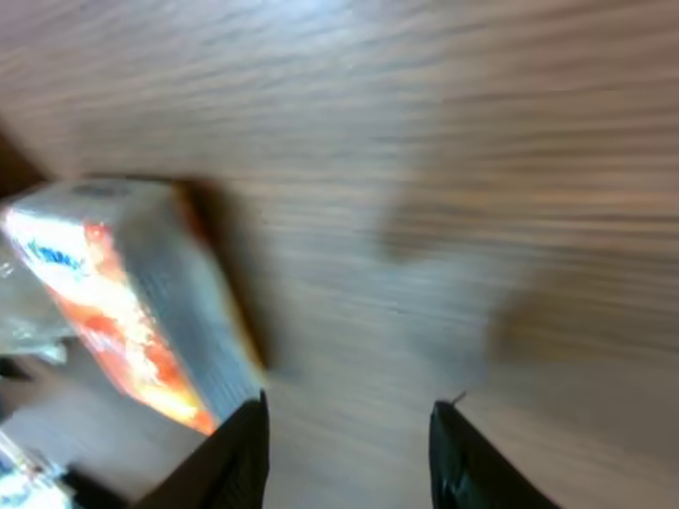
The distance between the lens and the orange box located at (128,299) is 11.0 centimetres.
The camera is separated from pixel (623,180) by 6.9 centimetres.
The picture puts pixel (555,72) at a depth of 6.5 centimetres.
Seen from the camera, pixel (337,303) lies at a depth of 11.8 centimetres.
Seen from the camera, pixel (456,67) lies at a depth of 7.2 centimetres.
